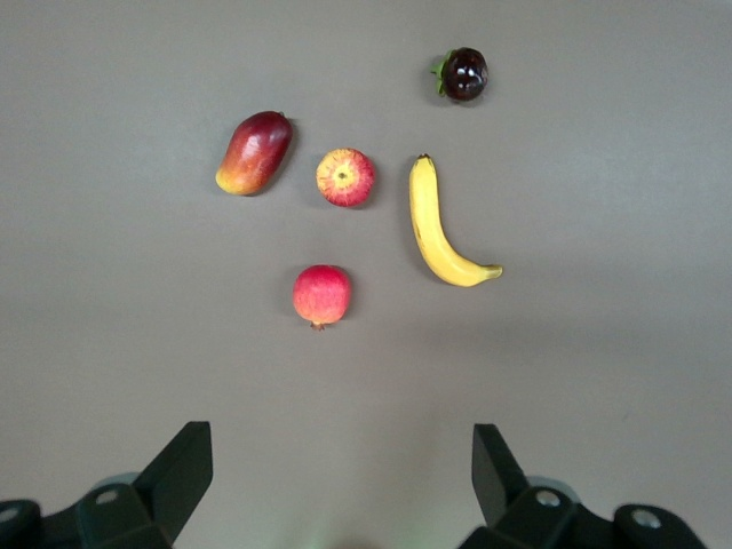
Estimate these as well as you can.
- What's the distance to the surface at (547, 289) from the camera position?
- Approximately 62 cm
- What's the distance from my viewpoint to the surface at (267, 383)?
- Approximately 66 cm
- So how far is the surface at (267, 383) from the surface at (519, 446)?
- Approximately 39 cm
